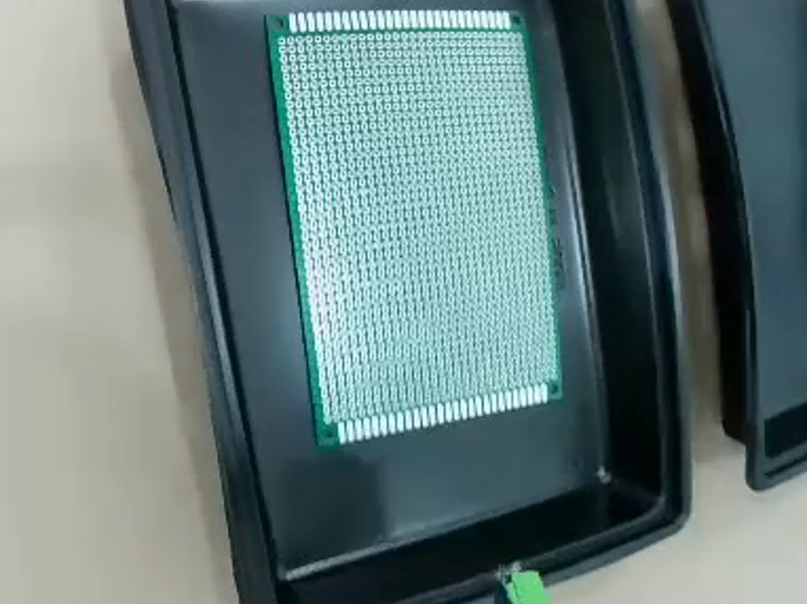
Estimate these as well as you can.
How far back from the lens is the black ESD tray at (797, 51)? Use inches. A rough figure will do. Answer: 9 in
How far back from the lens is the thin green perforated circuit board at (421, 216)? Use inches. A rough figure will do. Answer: 8 in
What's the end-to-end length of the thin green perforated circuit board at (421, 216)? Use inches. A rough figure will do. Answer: 5 in
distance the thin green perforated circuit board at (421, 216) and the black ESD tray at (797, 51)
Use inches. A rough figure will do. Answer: 7 in
